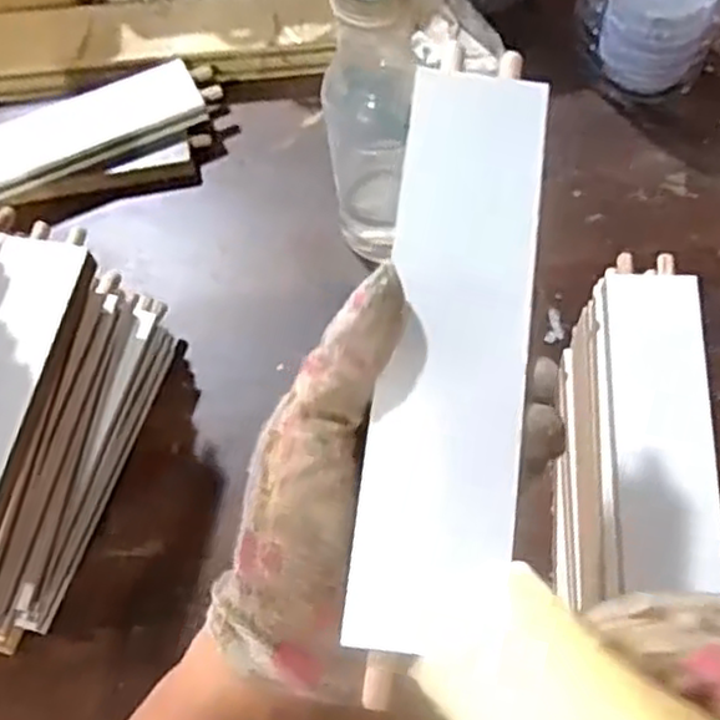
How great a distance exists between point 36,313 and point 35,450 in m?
0.07

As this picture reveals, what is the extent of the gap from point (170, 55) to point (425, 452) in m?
0.49

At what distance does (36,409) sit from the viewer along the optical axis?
0.44 metres

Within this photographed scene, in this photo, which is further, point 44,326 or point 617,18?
point 617,18

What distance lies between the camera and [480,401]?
25.2 cm

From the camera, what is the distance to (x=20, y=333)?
44.6 centimetres

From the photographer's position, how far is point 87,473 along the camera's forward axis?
495 mm

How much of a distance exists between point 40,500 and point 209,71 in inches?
13.74

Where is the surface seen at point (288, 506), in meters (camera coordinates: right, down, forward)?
(-0.020, 0.043, 0.241)

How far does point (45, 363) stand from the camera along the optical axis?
0.44 meters

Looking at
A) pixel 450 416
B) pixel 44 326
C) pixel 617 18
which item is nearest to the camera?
pixel 450 416

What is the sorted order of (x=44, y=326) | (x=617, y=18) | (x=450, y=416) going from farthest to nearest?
(x=617, y=18) → (x=44, y=326) → (x=450, y=416)

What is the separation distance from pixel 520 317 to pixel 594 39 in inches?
17.93

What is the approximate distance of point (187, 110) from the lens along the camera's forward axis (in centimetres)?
62.5

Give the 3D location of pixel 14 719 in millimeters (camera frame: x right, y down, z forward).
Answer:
(-198, 209, 483)

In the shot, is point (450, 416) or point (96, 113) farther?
point (96, 113)

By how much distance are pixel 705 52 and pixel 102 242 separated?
1.525 feet

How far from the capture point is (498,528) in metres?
0.24

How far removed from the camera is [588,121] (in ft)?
2.07

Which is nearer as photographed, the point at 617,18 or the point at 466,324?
the point at 466,324

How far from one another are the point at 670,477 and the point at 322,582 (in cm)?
19.9

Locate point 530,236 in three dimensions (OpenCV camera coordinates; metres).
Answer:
(0.056, -0.039, 0.272)

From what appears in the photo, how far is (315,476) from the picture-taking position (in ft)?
0.79
